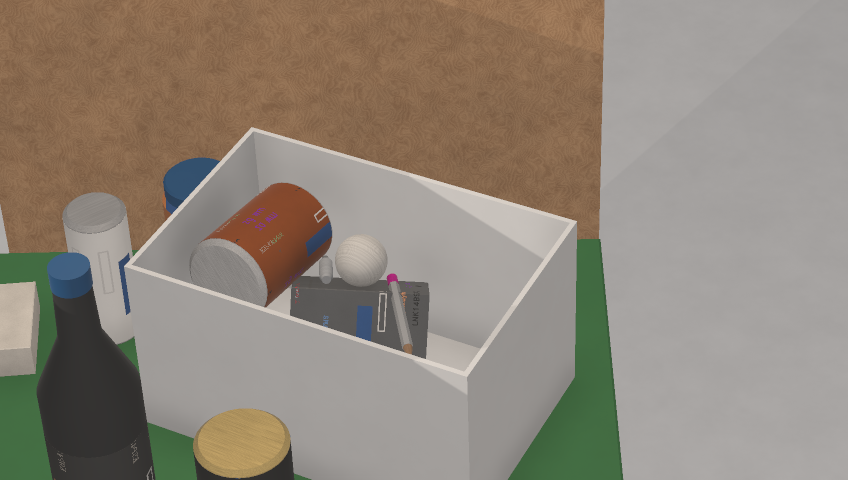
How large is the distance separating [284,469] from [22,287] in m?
0.386

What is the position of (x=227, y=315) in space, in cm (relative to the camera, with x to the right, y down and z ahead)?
(-15.2, 5.9, 179.8)

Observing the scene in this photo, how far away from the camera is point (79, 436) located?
65.88 inches

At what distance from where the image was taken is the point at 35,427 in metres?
1.928

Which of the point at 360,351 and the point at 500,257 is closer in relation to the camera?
the point at 360,351

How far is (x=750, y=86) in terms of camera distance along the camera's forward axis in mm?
3692

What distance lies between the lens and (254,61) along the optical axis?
2.155 m

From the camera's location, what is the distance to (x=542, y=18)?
2.125 meters

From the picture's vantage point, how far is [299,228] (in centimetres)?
188.2

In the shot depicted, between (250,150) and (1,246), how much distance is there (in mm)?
1562

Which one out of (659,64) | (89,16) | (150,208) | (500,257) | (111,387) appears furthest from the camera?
(659,64)

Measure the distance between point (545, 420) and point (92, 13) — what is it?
577 mm

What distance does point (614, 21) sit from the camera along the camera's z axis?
3.844 metres

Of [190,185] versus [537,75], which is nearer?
[190,185]

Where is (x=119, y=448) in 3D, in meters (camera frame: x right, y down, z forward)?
(-0.222, 0.152, 1.690)

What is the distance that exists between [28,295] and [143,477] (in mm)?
337

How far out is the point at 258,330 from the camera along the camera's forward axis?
1.791 meters
